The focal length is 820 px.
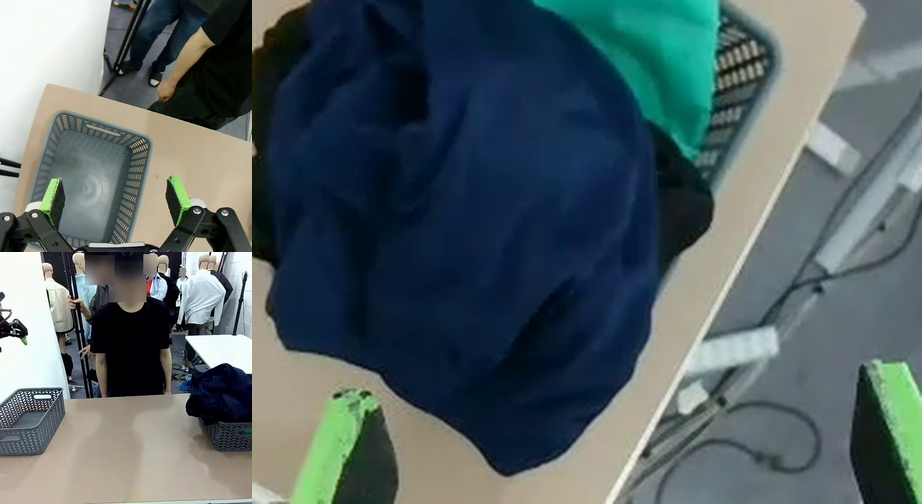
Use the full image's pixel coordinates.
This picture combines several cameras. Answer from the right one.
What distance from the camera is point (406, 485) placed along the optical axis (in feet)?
1.996

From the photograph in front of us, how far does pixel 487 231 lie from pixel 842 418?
4.928ft

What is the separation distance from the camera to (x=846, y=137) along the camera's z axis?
1665mm

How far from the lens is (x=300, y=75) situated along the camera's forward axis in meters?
0.400

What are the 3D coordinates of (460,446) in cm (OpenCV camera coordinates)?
(-9.8, 14.9, 61.6)

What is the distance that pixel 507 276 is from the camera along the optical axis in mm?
368

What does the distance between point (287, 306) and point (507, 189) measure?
5.66 inches

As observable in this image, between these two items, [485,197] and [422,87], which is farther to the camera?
[422,87]

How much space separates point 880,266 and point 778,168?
1140 millimetres

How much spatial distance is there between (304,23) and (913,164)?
1521mm

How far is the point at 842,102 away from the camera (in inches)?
65.32

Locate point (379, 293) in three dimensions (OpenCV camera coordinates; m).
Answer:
(-0.099, 0.020, 0.382)

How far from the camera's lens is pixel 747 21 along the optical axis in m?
0.522

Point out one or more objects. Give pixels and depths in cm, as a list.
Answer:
- big dark blue garment (464, 204): 35.3 cm

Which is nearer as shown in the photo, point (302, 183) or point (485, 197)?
point (485, 197)

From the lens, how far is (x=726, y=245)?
66.0 cm

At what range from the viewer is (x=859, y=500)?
67.25 inches

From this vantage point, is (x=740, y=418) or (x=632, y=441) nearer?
(x=632, y=441)
